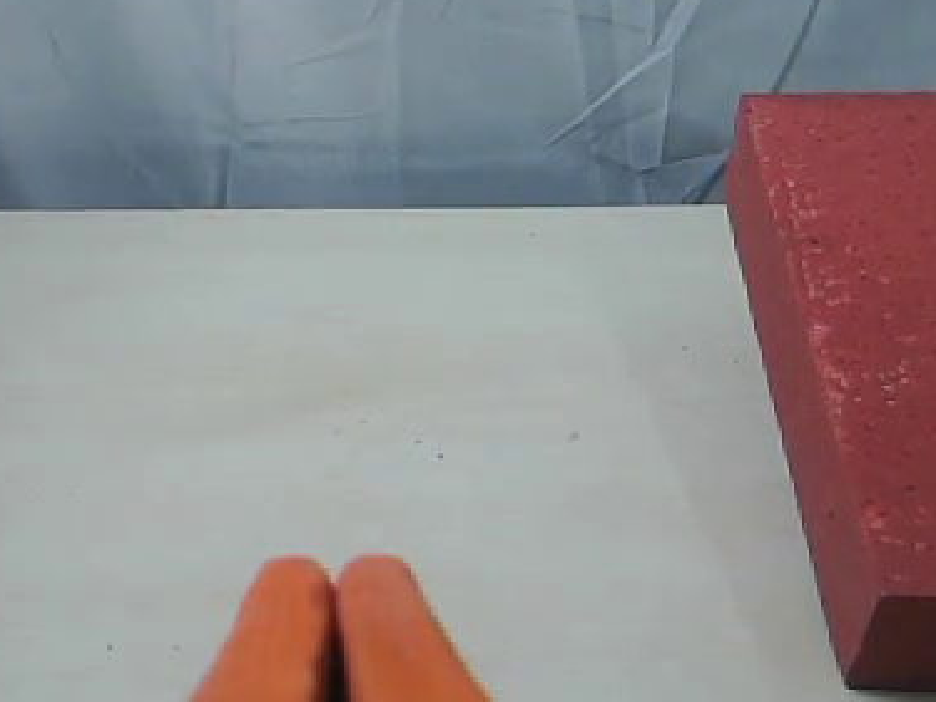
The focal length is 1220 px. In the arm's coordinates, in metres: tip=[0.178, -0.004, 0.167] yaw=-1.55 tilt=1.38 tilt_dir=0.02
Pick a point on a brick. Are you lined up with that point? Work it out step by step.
Brick: pixel (929, 235)
Where the gripper would land if it went straight down: below the image
Error right in the image: about 0.215 m
Error up in the image: about 0.303 m
Image right, in the arm's axes = (cos(yaw), sin(yaw)) = (cos(-1.55), sin(-1.55)) = (0.021, -1.000)
Image up, in the arm's axes = (-sin(yaw), cos(yaw)) = (1.000, 0.021)
Move = error right * image right + error up * image up = 0.215 * (0.021, -1.000) + 0.303 * (1.000, 0.021) = (0.308, -0.209) m
Target = tip + move = (0.178, -0.004) + (0.308, -0.209) = (0.486, -0.213) m
Length of the move = sqrt(0.308^2 + (-0.209)^2) = 0.372 m
Lined up (within 0.02 m)? 0.372 >= 0.02, so no
